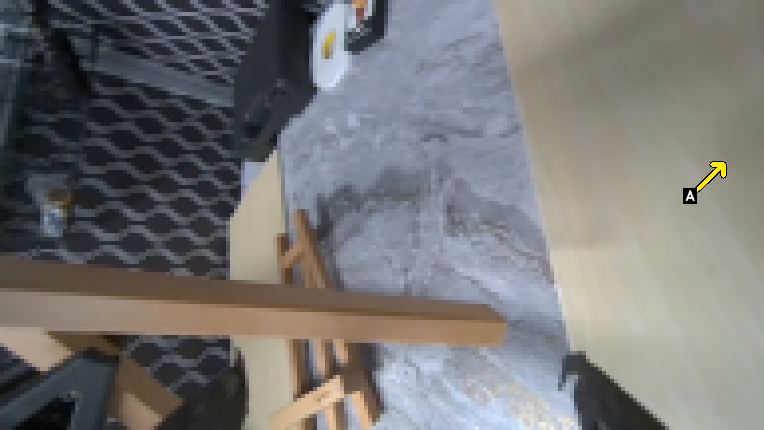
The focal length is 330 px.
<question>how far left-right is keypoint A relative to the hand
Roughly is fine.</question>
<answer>17 cm right.</answer>
